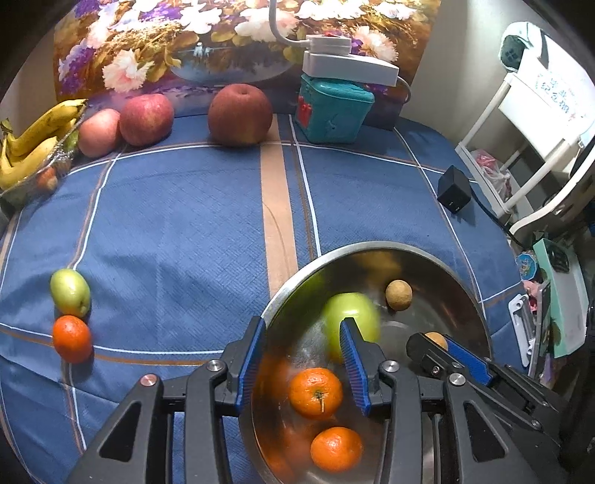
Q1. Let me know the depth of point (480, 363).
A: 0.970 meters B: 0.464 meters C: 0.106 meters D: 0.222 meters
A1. C

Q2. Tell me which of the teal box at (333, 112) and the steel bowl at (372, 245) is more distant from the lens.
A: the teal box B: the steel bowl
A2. A

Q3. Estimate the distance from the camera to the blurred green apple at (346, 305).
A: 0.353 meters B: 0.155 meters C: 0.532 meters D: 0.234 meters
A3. B

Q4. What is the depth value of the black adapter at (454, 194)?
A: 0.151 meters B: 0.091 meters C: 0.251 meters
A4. C

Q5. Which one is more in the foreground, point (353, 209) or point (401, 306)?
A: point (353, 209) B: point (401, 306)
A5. B

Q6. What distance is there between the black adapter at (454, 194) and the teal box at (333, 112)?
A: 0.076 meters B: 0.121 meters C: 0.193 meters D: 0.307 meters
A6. C

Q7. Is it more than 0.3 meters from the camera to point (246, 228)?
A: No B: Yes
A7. A

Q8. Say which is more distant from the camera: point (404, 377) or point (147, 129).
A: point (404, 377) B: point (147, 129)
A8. B

